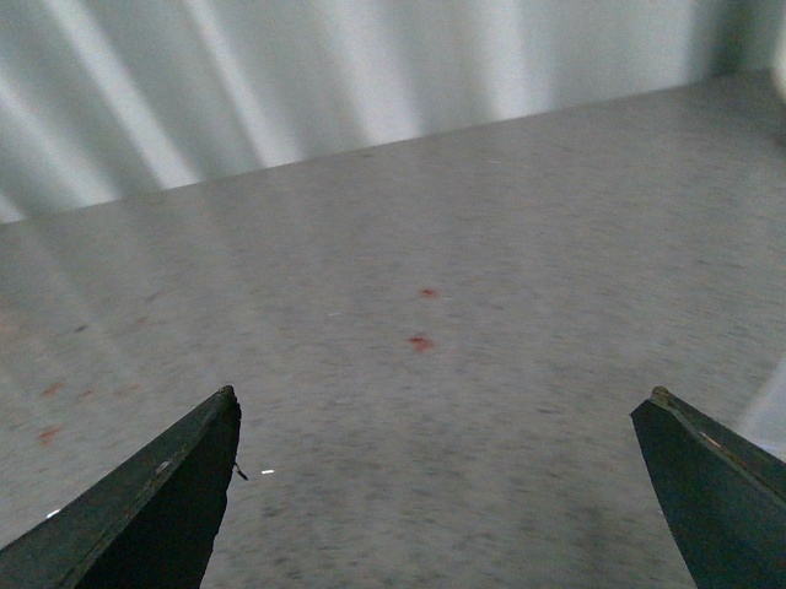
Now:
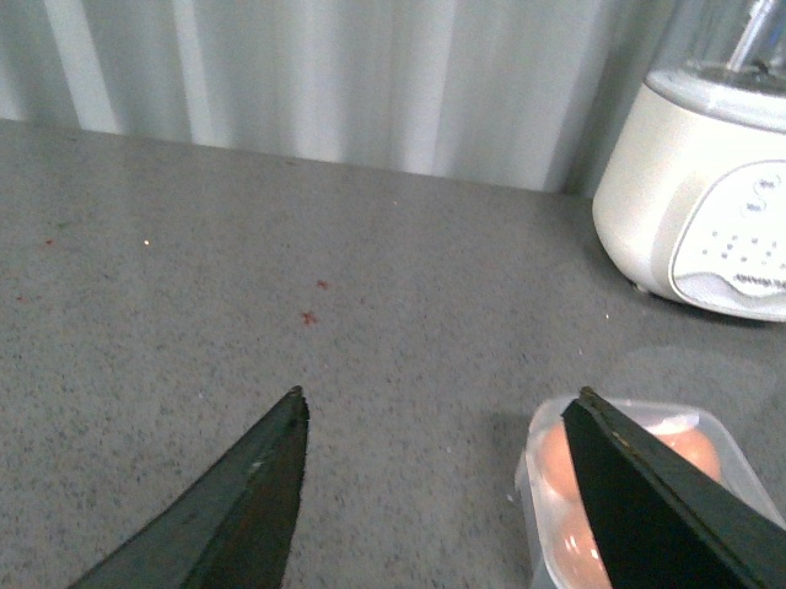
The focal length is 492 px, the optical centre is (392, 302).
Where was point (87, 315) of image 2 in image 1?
[179, 399]
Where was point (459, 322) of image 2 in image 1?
[623, 298]
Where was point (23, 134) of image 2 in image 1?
[119, 212]
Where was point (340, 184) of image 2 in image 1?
[426, 161]
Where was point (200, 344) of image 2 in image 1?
[298, 409]
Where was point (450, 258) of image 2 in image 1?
[583, 211]
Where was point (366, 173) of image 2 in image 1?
[453, 138]
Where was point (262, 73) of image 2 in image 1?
[308, 67]
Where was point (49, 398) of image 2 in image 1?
hidden
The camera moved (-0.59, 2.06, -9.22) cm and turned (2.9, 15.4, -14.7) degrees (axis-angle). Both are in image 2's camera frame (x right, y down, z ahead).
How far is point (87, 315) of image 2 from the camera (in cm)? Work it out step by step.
In image 1: (179, 399)
Lens distortion: small
Without the rotation = (179, 399) rotated by (-2.9, -15.4, 14.7) degrees = (-32, 358)
Shift in x = -32 - 87 = -119 px
Pixels from centre = -32 - 392 = -424 px
Depth = (focal length * move right - pixels from centre * move ahead) / shift = (492 * (-0.59) - (-424) * (-9.22)) / (-119) = (-290.28 - 3909.28) / (-119) = -4199.56 / (-119) = 35.3 cm
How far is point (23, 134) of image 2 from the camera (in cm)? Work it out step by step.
In image 1: (119, 212)
Lens distortion: small
Without the rotation = (119, 212) rotated by (-2.9, -15.4, 14.7) degrees = (-44, 123)
Shift in x = -44 - 23 = -67 px
Pixels from centre = -44 - 392 = -436 px
Depth = (focal length * move right - pixels from centre * move ahead) / shift = (492 * (-0.59) - (-436) * (-9.22)) / (-67) = (-290.28 - 4019.92) / (-67) = -4310.2 / (-67) = 64.3 cm
